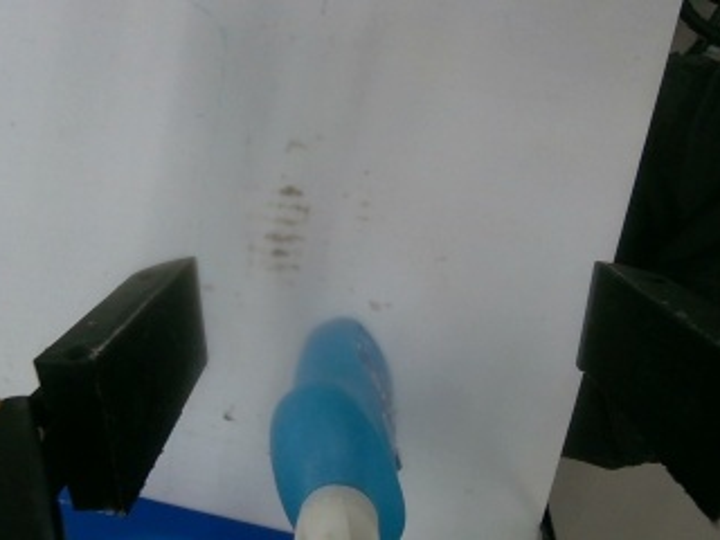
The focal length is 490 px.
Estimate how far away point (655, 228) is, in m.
0.470
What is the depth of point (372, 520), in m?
0.189
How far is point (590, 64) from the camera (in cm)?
33.4
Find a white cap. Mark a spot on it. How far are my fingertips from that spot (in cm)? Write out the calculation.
Where the fingertips would meet: pixel (386, 302), depth ≈ 11.4 cm
White cap: pixel (338, 514), depth ≈ 18.4 cm
Ahead = object depth - fingertip depth = 18.4 - 11.4 = 7.0 cm
Right of the fingertips ≈ -1.2 cm
Down from the fingertips ≈ 8.5 cm
Total distance = √(ahead² + right² + down²) = √(7.0² + (-1.2)² + 8.5²) = 11.1 cm
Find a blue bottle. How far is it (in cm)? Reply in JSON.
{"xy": [331, 421], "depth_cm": 21.4}
